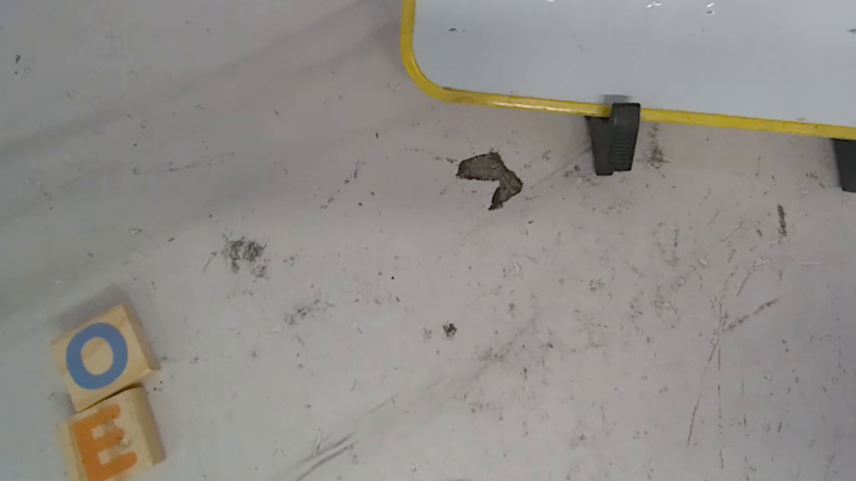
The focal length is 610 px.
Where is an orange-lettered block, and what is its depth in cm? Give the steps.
Pixel: (112, 443)
Edges: (93, 407), (129, 479)
Size in pixels = √((129 - 93)² + (479 - 407)²) = 80 px
Actual size ≈ 3.0 cm
Distance from the camera = focal length × actual size / size in pixels = 610 × 3.0 / 80 = 22.9 cm
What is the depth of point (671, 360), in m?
0.289
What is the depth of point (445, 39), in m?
0.278
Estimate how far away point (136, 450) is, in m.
0.238
